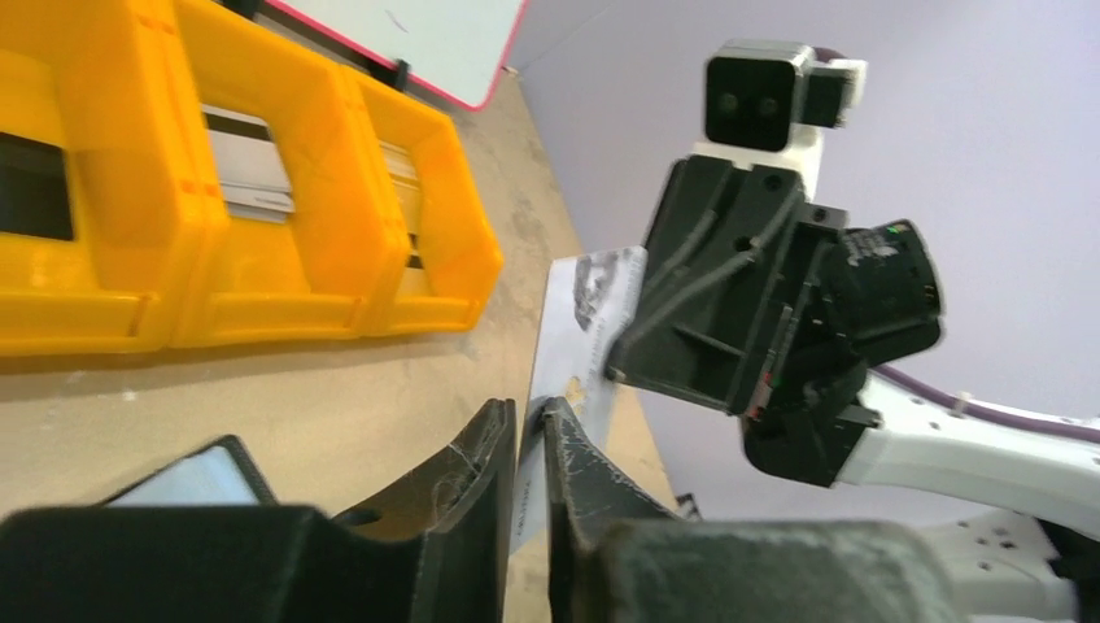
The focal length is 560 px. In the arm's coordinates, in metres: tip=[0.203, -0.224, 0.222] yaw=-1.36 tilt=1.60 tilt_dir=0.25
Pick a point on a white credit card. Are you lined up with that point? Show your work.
White credit card: at (593, 282)
Spot straight below the gripper: (529, 411)
Error right in the image ≈ -0.009 m (measured parallel to the ground, though from here the point appears right of the landing spot)
Error up in the image ≈ 0.024 m
Image right, in the arm's axes = (cos(yaw), sin(yaw)) = (cos(-1.36), sin(-1.36)) = (0.209, -0.978)
Image up, in the arm's axes = (-sin(yaw), cos(yaw)) = (0.978, 0.209)
Move = error right × image right + error up × image up = -0.009 × (0.209, -0.978) + 0.024 × (0.978, 0.209) = (0.022, 0.014) m
Target = tip + move = (0.203, -0.224) + (0.022, 0.014) = (0.225, -0.210) m
Length of the move = √(0.022² + 0.014²) = 0.026 m
Lined up (within 0.02 m)? 0.026 ≥ 0.02, so no
